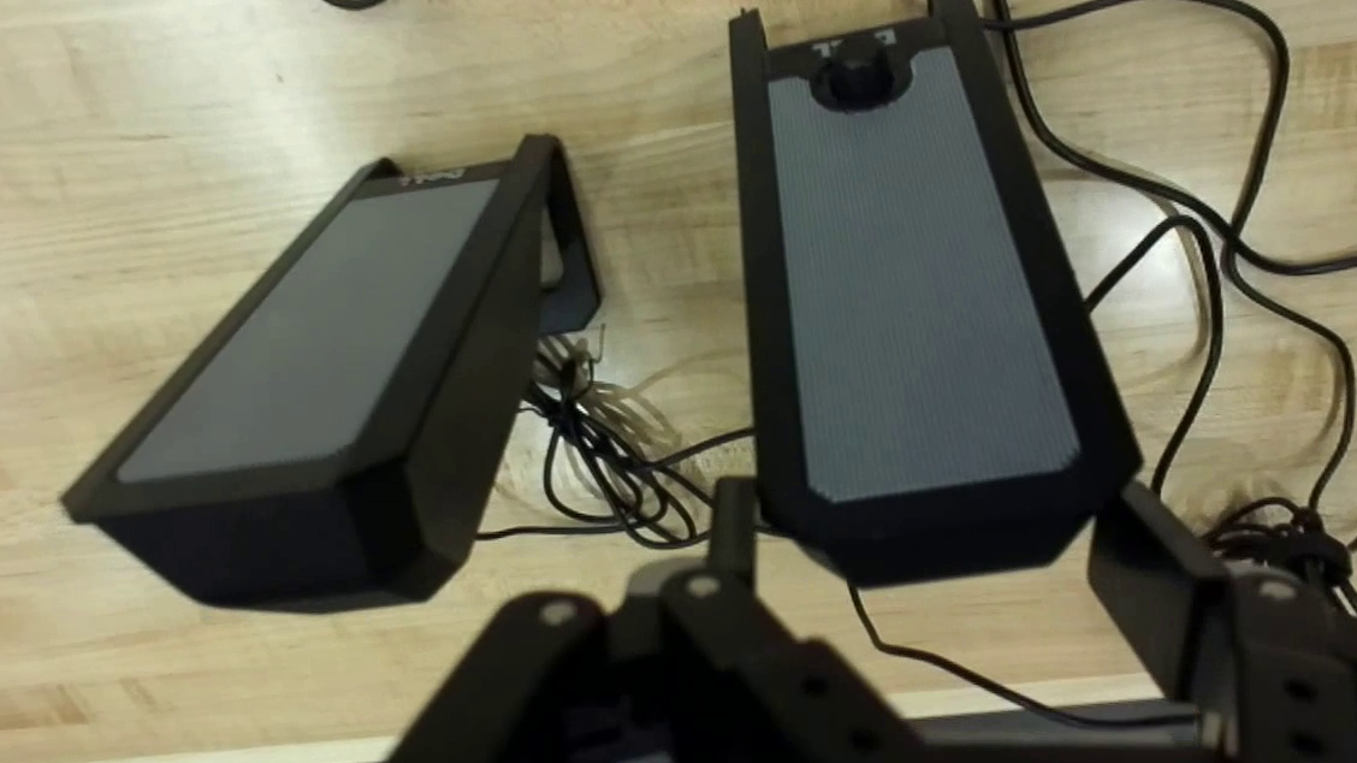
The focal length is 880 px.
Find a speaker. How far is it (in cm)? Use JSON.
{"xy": [291, 479], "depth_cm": 15.1}
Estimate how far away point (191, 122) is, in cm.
28.6
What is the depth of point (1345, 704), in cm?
9.2
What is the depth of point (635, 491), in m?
0.359
